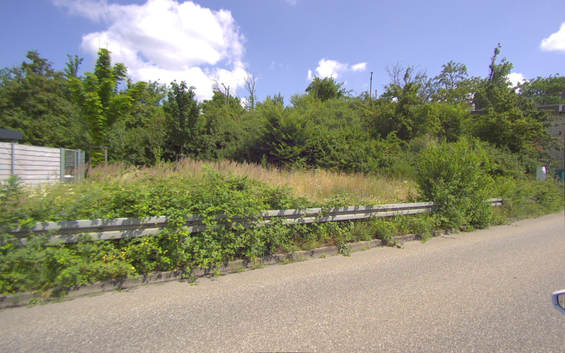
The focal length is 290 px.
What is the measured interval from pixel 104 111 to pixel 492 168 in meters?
19.9

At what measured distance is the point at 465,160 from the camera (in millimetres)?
9728

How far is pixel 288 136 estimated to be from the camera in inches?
795

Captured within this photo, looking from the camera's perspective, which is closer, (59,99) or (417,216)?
(417,216)

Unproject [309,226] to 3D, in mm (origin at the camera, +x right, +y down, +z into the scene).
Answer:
(562, 1042, 6572)

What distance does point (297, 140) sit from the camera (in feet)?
66.9

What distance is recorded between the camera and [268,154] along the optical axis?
2191 centimetres

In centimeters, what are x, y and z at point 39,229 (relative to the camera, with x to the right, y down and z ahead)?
(-332, 66, 393)

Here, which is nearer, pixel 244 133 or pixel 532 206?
pixel 532 206

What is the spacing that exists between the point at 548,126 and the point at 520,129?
686 cm

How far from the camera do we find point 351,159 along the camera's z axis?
19.8 meters

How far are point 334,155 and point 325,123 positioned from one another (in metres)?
5.60

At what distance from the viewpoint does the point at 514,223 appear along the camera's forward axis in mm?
10341

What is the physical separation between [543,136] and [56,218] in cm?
2995

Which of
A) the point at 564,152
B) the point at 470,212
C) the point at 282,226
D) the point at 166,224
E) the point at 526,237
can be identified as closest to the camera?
the point at 166,224

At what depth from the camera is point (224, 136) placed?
24337 millimetres

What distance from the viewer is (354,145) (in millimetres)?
21399

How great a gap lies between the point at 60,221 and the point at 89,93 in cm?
757

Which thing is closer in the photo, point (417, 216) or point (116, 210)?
point (116, 210)

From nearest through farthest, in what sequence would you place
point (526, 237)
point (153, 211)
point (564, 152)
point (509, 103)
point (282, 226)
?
1. point (153, 211)
2. point (282, 226)
3. point (526, 237)
4. point (509, 103)
5. point (564, 152)

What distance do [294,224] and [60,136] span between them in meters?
29.7

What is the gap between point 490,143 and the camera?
67.8 feet

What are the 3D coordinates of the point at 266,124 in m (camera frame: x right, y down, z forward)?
(-1.45, -4.05, 22.63)
